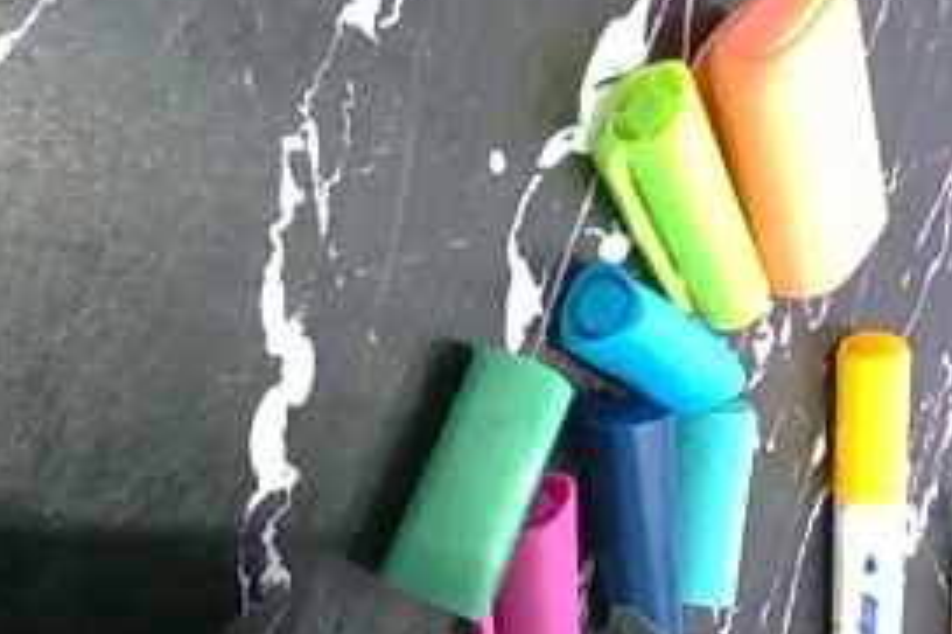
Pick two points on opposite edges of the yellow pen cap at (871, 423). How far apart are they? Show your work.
Real size ≈ 3.1 cm
Edge pixels: (871, 334), (871, 502)
Size in the image = 502 - 334 = 168 px
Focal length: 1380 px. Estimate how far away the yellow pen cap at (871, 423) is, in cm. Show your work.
Depth = focal length · real size / size in the image = 1380 · 3.1 / 168 = 25.5 cm
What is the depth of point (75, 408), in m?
0.122
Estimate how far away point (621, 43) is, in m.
0.169
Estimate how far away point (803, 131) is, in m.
0.176
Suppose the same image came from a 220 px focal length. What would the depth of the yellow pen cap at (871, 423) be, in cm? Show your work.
Depth = focal length · real size / size in the image = 220 · 3.1 / 168 = 4.1 cm
